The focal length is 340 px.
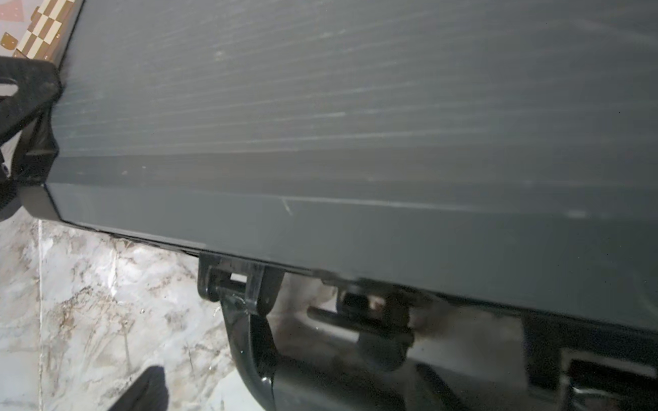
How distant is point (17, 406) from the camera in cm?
24.4

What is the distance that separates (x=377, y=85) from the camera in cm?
7.1

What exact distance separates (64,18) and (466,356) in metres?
0.471

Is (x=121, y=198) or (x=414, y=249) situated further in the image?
(x=121, y=198)

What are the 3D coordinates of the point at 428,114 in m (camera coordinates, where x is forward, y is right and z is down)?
(0.065, 0.018, -0.016)

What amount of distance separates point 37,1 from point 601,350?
741 millimetres

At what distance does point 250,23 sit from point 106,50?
0.077 m

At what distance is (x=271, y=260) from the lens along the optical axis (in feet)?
0.274

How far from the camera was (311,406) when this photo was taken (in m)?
0.141

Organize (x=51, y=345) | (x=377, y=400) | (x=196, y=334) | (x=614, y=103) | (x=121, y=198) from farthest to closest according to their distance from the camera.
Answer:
(x=51, y=345) > (x=196, y=334) > (x=377, y=400) > (x=121, y=198) > (x=614, y=103)

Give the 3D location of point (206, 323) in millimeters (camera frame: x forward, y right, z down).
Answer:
(194, -73, 64)

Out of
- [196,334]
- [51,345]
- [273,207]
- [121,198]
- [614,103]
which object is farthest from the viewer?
[51,345]

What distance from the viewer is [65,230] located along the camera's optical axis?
0.279 meters

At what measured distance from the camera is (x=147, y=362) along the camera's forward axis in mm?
203

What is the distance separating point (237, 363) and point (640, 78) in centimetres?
15.7

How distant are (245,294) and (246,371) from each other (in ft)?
0.120

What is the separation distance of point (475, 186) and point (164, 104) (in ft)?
0.295

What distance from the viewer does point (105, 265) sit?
0.802 feet

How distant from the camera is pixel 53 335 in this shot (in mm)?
247

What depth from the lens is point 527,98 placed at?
0.059m

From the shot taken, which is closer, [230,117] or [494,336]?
[230,117]

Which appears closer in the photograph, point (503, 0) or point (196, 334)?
point (503, 0)

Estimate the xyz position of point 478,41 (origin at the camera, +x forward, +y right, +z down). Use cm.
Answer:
(6.5, 2.7, -2.8)
